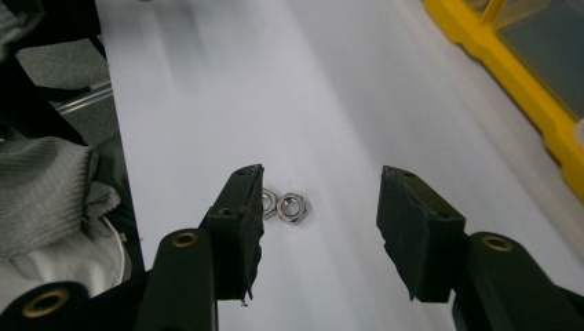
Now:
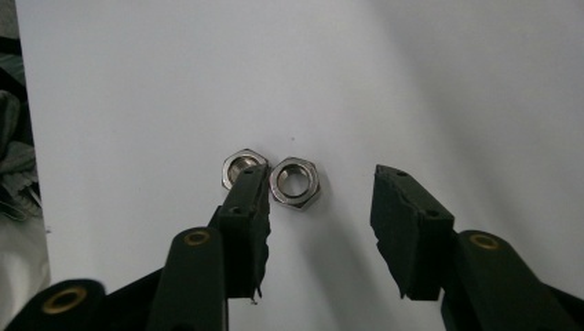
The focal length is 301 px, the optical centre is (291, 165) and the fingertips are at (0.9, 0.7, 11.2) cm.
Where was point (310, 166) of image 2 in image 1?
[300, 198]
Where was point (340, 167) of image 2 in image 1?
[319, 198]
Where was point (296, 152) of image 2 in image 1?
[293, 190]
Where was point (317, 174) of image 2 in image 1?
[304, 202]
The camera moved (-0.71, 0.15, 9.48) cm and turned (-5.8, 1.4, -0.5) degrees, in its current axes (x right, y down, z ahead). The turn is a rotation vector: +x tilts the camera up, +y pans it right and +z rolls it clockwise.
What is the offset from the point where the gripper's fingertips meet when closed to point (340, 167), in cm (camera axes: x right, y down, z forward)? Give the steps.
Same point in image 1: (319, 198)
Lens distortion: small
Corrected for the turn = (319, 198) rotated by (5.8, -1.4, 0.5) degrees = (311, 168)
Parallax in x = 311 - 340 = -29 px
Pixels from centre = 311 - 291 = 20 px
Depth = (focal length * move right - pixels from centre * move ahead) / parallax = (301 * (-0.71) - 20 * 9.48) / (-29) = (-213.71 - 189.6) / (-29) = -403.31 / (-29) = 13.9 cm
Right of the camera = (x - centre x) * depth / focal length = (340 - 291) * 13.9 / 301 = 2.3 cm
Down from the camera = (y - centre y) * depth / focal length = (167 - 165) * 13.9 / 301 = 0.1 cm
Offset = (right, down, depth) - fingertips = (2.3, 0.1, 13.9) - (0.9, 0.7, 11.2) = (1.4, -0.6, 2.7) cm
Between the fingers? no
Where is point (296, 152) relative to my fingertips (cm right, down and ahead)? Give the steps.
Same point in image 1: (293, 190)
Lens distortion: small, but there's too little parallax to triangulate reliably
Depth by eye ≈ 14.5 cm
Right of the camera = (x - centre x) * depth / focal length = (296 - 291) * 14.5 / 301 = 0.2 cm
Down from the camera = (y - centre y) * depth / focal length = (152 - 165) * 14.5 / 301 = -0.6 cm
Offset = (right, down, depth) - fingertips = (0.2, -0.6, 14.5) - (0.9, 0.7, 11.2) = (-0.7, -1.3, 3.3) cm
Between the fingers? no
